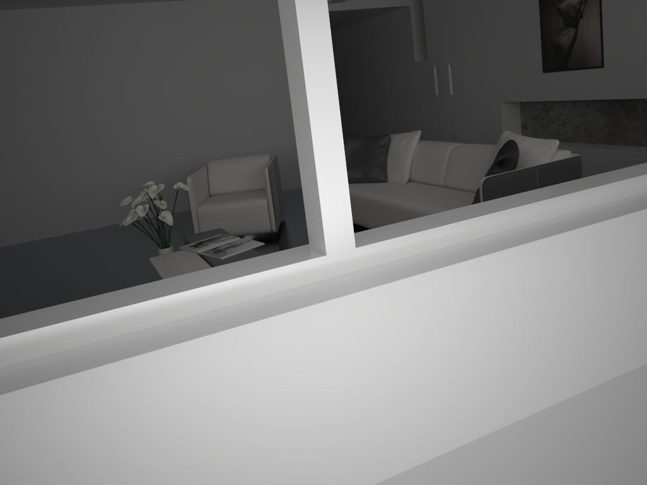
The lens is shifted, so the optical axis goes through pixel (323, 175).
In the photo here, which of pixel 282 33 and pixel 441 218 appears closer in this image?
pixel 282 33

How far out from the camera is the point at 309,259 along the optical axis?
1339 millimetres

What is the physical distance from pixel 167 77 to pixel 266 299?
228 inches

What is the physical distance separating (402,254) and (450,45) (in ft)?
20.4

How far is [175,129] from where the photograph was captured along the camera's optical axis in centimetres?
672

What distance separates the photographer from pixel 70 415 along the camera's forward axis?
145 centimetres

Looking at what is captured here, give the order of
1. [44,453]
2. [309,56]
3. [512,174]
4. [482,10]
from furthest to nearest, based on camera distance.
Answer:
[482,10]
[512,174]
[44,453]
[309,56]

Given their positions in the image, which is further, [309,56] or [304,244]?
[304,244]

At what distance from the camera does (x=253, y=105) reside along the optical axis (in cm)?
708

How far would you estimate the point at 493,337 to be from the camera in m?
2.01

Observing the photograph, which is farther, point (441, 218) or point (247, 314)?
point (441, 218)

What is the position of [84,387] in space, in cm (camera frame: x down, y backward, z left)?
(56, -146, 63)

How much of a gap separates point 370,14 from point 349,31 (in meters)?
1.35

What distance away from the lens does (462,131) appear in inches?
287

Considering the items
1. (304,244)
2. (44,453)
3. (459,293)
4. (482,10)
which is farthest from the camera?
(482,10)

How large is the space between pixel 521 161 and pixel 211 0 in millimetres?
4497

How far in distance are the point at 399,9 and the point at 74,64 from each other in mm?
4480

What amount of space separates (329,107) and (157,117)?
5692 millimetres

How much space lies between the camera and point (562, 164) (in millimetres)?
3658

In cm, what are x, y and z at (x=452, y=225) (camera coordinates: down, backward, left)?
(13, -150, -35)

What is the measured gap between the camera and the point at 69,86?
6.21 m

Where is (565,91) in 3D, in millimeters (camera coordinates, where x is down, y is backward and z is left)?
(-858, -5646, -2453)

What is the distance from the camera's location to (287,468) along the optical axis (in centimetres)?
173
